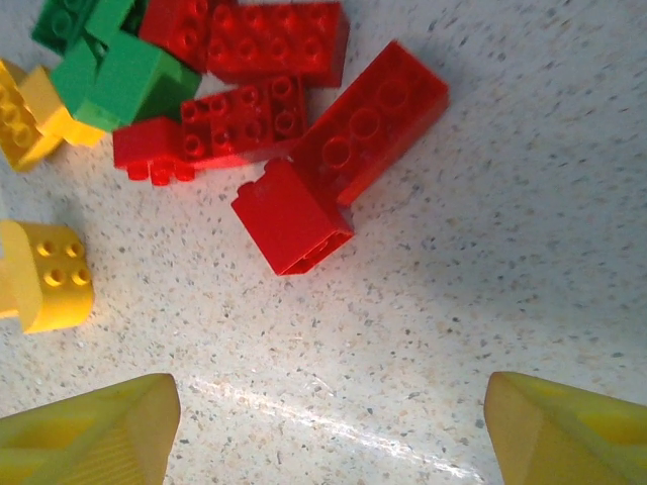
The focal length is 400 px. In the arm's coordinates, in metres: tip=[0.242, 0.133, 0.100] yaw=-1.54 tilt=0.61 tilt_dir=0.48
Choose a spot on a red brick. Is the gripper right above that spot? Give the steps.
Red brick: at (294, 216)
Spot straight below the gripper: (388, 339)
Offset right in the picture ≈ -0.030 m
Offset up in the picture ≈ 0.052 m
Picture right, in the arm's axes = (cos(yaw), sin(yaw)) = (cos(-1.54), sin(-1.54)) = (0.031, -1.000)
Picture up, in the arm's axes = (-sin(yaw), cos(yaw)) = (1.000, 0.031)
Move = offset right · picture right + offset up · picture up = -0.030 · (0.031, -1.000) + 0.052 · (1.000, 0.031) = (0.051, 0.032) m
Goal = tip + move = (0.242, 0.133) + (0.051, 0.032) = (0.293, 0.165) m
Length of the move = √(0.051² + 0.032²) = 0.060 m
Lined up (within 0.02 m)? 0.060 ≥ 0.02, so no
